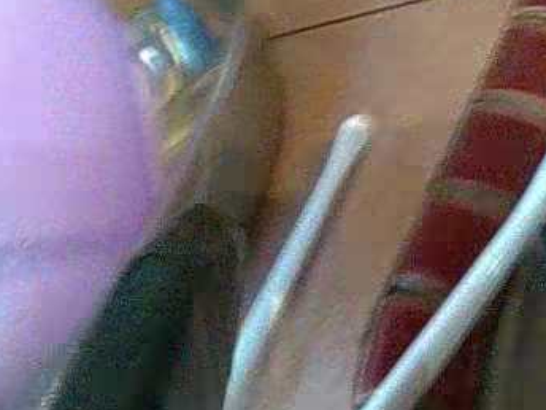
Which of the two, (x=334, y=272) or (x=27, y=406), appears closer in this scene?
(x=27, y=406)

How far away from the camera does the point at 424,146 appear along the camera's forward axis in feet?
0.357

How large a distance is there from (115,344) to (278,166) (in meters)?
0.089

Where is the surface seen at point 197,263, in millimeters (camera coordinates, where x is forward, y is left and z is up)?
(81, 9, -7)

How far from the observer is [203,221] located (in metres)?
0.099

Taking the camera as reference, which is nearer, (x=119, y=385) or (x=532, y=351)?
(x=119, y=385)

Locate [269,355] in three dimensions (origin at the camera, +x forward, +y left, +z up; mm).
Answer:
(116, 0, -27)

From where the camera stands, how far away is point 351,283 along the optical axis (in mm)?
106

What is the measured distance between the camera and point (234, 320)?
0.337 feet

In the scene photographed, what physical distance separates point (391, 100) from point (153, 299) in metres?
0.072

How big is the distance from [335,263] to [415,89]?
3.7cm

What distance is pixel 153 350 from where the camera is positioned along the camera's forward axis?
0.212 feet

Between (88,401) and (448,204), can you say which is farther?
(448,204)

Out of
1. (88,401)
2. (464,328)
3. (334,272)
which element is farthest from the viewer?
(334,272)

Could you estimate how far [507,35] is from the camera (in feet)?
0.354

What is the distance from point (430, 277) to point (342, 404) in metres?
0.023

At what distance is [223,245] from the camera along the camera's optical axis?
0.097 meters

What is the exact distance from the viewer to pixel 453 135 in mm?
105

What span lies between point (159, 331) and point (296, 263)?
2.33 inches

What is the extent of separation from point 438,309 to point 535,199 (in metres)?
0.023

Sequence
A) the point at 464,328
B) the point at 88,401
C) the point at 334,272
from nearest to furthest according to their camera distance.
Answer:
the point at 88,401
the point at 464,328
the point at 334,272

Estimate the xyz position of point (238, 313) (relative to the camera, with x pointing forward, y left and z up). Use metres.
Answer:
(0.106, 0.005, -0.018)

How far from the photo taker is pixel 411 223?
0.334ft
